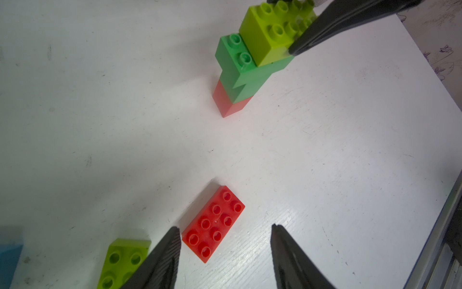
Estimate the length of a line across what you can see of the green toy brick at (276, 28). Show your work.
Actual size ≈ 5.4 cm
Edge pixels: (243, 40), (315, 16)
Size in the image = √((315 - 243)² + (40 - 16)²) = 76 px
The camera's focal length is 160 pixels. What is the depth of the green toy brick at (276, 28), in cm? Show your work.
Distance from the camera = focal length · actual size / size in the image = 160 · 5.4 / 76 = 11.4 cm
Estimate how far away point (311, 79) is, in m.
0.280
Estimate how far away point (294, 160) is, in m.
0.231
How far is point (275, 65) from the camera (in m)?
0.136
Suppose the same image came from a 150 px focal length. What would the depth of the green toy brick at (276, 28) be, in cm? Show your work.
Distance from the camera = focal length · actual size / size in the image = 150 · 5.4 / 76 = 10.7 cm
